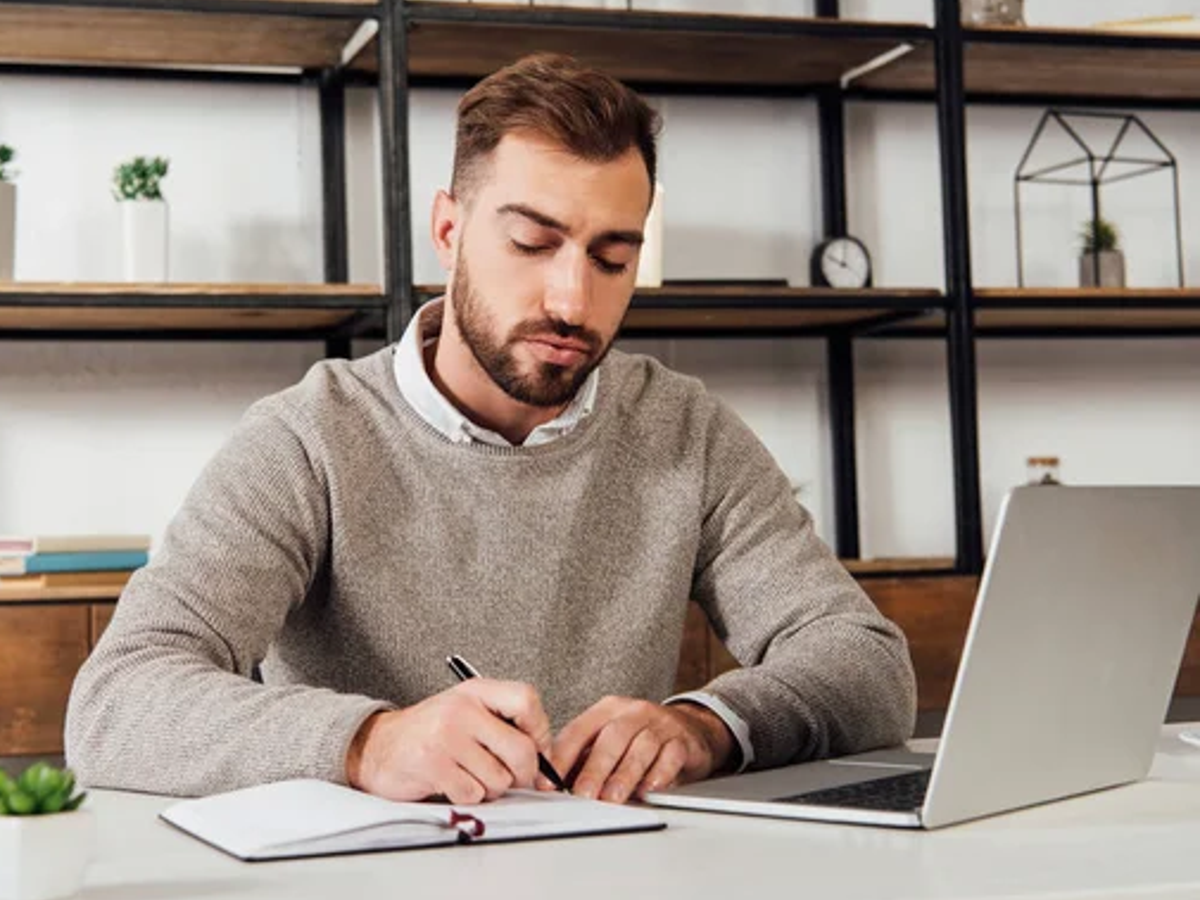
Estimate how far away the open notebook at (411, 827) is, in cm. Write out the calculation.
Endpoints: (208, 846), (655, 811)
Actual size ≈ 27.0 cm
Size in pixels = √((655 - 208)² + (846 - 811)²) = 448 px
Focal length ≈ 1740 px
Depth = focal length · actual size / size in pixels = 1740 · 27.0 / 448 = 104.9 cm
